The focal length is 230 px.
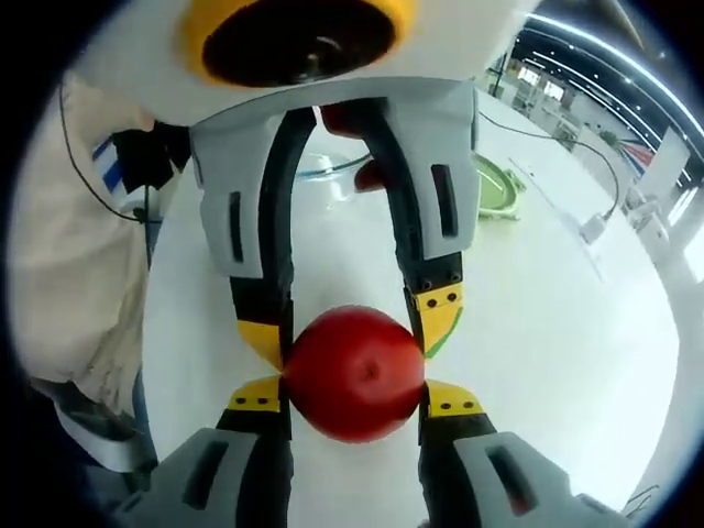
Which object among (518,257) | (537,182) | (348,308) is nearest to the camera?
(348,308)

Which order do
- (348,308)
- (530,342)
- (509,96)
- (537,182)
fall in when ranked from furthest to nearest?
(509,96), (537,182), (530,342), (348,308)

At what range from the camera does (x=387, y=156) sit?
79 millimetres

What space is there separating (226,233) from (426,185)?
0.078 metres

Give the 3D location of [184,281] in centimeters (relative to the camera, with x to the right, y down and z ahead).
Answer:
(-16.2, 0.8, 16.4)

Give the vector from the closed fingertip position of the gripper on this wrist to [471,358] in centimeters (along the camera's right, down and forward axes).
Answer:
(6.9, 1.0, 2.6)

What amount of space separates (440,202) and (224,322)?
0.164 metres

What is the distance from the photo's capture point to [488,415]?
13.0 centimetres

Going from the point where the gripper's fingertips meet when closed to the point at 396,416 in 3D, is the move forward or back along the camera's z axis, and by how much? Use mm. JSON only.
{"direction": "back", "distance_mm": 38}

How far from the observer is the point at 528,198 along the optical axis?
28.4cm

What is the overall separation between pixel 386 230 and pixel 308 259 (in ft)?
0.250

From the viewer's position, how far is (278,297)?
0.327 feet

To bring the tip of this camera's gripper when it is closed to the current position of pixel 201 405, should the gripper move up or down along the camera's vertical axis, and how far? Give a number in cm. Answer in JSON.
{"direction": "down", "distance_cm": 3.9}

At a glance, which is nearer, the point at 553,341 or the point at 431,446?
the point at 431,446

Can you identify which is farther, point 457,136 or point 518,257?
point 518,257

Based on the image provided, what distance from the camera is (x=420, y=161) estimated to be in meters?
0.073

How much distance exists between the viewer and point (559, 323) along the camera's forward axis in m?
0.173

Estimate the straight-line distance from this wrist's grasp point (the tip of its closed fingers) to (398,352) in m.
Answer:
0.033

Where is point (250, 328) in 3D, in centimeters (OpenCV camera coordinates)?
(-5.7, 2.8, 10.5)

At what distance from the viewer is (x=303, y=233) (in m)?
0.204

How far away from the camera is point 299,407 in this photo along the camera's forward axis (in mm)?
94

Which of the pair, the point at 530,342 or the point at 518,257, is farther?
the point at 518,257

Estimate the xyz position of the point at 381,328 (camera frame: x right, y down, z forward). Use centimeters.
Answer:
(0.8, 2.6, 10.6)

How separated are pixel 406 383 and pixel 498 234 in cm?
20.9

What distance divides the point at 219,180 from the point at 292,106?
1.48 inches

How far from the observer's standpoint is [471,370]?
14.9 cm

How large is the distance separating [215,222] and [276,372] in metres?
0.106
